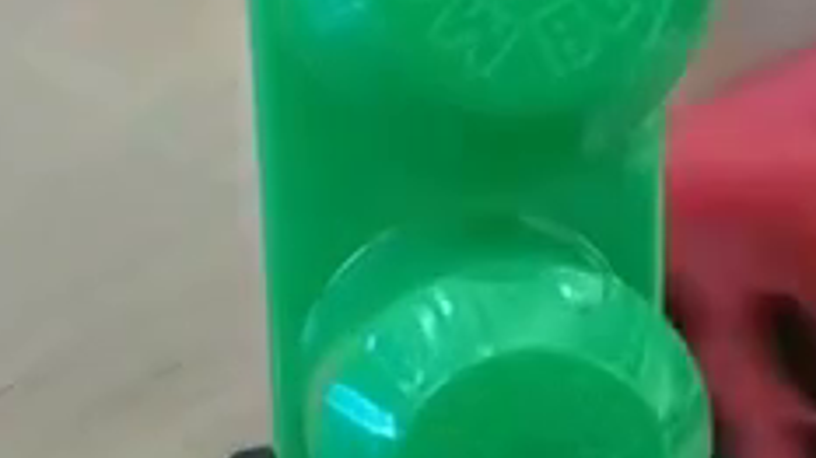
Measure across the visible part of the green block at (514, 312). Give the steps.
True size ≈ 2.9 cm
Opposite edges: (271, 312), (656, 312)
Size in pixels = 656 - 271 = 385 px
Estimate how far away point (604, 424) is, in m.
0.073
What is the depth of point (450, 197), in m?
0.083
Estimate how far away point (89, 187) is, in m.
0.157
